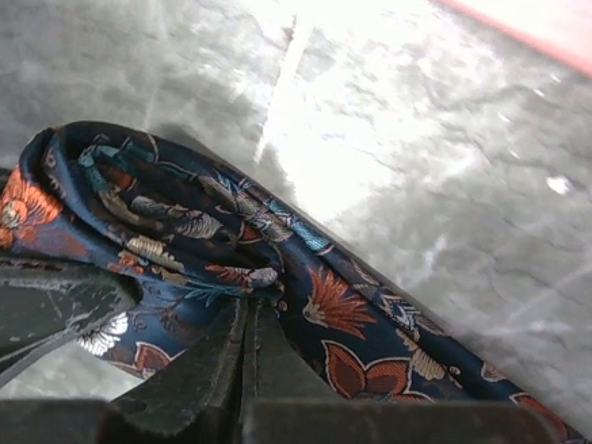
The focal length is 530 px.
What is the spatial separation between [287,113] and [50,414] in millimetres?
116

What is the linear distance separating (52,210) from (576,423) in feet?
0.457

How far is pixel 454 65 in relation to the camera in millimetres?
122

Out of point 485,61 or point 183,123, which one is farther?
point 183,123

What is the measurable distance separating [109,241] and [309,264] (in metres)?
0.051

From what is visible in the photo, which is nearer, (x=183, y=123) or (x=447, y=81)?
(x=447, y=81)

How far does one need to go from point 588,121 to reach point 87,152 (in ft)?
0.371

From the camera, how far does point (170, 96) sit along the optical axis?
15.1 cm

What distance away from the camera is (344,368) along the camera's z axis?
141 mm

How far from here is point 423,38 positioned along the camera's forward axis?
4.84 inches

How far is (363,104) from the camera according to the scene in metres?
0.132

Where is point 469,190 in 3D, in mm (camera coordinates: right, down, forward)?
(41, -8, 129)

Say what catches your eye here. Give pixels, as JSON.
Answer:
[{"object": "tie", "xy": [217, 247]}]

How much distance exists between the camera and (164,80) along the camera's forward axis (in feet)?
0.493

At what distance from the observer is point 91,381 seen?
20.2 cm

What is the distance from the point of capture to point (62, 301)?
0.124m

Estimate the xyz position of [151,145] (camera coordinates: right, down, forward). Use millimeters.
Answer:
(-38, -20, 138)

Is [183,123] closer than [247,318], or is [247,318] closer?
[247,318]
